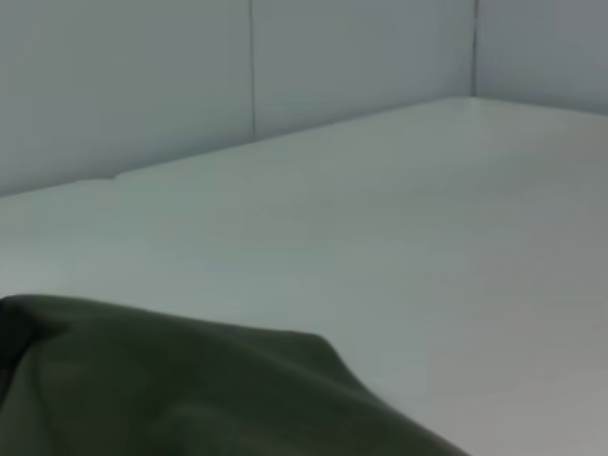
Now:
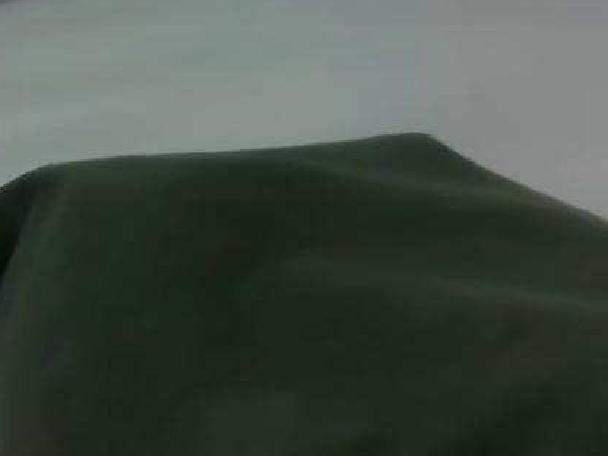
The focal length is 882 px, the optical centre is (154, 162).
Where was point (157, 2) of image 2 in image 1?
[48, 217]
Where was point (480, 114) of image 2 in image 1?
[307, 323]
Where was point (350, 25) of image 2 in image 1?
[210, 242]
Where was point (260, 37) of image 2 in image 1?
[136, 252]
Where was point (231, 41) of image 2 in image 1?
[111, 255]
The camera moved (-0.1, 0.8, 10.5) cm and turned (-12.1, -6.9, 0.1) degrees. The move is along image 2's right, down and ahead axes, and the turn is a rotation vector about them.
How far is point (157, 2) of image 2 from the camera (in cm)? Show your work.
Match in image 1: (48, 217)
Lens distortion: small
Without the rotation = (48, 217) rotated by (12.1, 6.9, -0.1) degrees = (155, 30)
Disparity in y = 30 - 2 = 28 px
Pixels from centre = 30 - 162 = -132 px
Depth = (focal length * move down - pixels from centre * move ahead) / disparity = (882 * 0.8 - (-132) * 10.5) / 28 = (705.6 - (-1386)) / 28 = 2091.6 / 28 = 74.7 cm
